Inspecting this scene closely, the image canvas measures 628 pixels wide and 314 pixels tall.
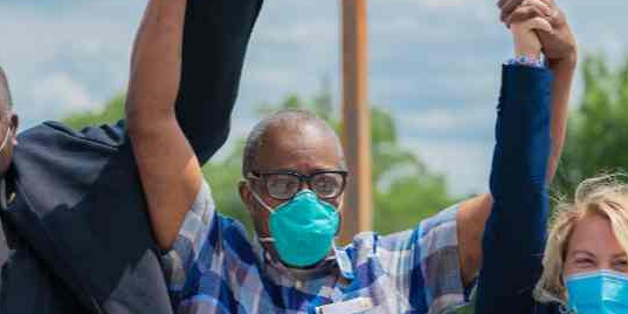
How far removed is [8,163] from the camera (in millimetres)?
3875

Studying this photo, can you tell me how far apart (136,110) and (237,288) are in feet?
1.66

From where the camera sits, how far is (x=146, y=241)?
3.85 meters

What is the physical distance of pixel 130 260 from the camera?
381cm

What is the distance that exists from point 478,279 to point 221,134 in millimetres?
749

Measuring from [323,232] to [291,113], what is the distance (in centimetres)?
40

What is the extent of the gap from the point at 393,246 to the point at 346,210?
3330mm

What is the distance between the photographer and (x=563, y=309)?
12.4 feet

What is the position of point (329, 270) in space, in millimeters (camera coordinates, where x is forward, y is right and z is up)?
(3969, 38, -281)

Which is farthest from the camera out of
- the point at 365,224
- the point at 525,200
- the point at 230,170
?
the point at 230,170

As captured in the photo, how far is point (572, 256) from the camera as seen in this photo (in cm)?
377

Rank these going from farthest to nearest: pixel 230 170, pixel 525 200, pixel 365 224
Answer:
pixel 230 170
pixel 365 224
pixel 525 200

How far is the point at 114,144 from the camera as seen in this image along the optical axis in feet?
12.9

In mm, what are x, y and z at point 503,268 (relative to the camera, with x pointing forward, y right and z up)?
(3730, 439, -259)

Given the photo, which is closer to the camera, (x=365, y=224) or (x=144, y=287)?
(x=144, y=287)

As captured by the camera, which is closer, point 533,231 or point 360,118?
point 533,231

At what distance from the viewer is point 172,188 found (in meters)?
3.86

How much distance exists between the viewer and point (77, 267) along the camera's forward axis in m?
3.77

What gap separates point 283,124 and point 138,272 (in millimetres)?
530

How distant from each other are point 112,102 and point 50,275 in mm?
44681

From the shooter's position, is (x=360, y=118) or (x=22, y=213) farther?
(x=360, y=118)

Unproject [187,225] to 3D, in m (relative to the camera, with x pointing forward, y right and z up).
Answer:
(3.91, -0.31, -0.17)

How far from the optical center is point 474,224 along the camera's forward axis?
3923 millimetres
